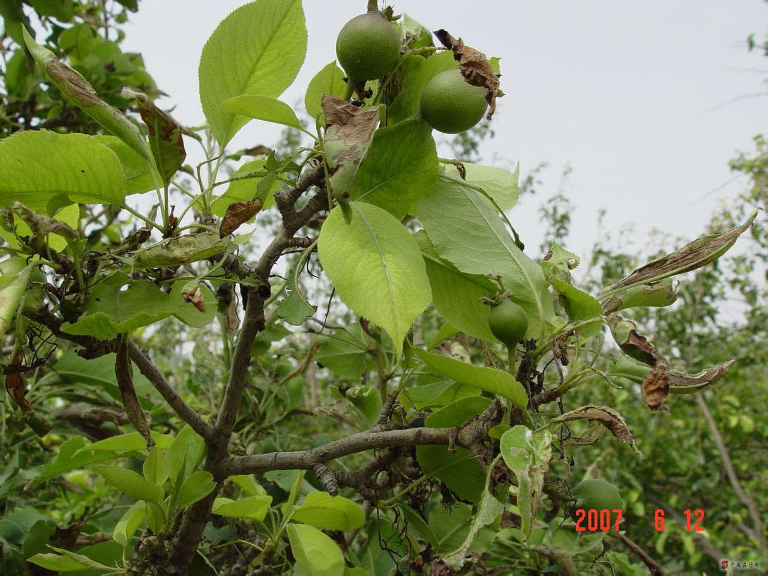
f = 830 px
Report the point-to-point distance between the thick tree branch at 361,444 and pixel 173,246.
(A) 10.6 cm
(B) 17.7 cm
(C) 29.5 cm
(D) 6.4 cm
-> B
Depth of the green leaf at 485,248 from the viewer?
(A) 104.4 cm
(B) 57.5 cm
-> B
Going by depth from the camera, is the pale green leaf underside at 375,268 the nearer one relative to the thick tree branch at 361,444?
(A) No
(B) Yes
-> B
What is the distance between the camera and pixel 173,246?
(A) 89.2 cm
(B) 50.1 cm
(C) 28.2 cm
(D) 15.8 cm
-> B
